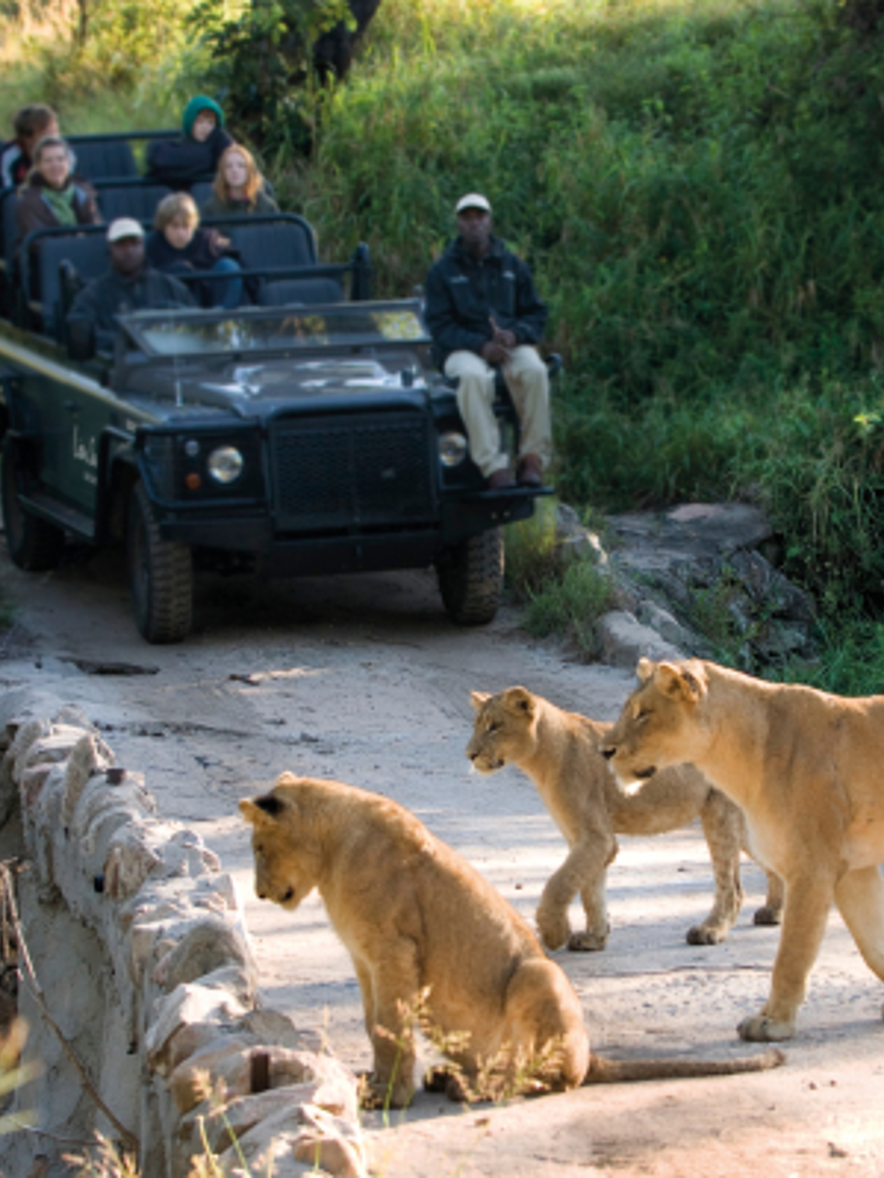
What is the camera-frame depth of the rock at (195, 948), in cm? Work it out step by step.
Edges: (152, 978), (250, 949)
Real size across the view: about 27.6 cm
Size in the image = sqrt((250 - 152)^2 + (978 - 949)^2) = 102 px
Focal length: about 3760 px
Distance = focal length * real size / size in the image = 3760 * 27.6 / 102 = 1017.4 cm
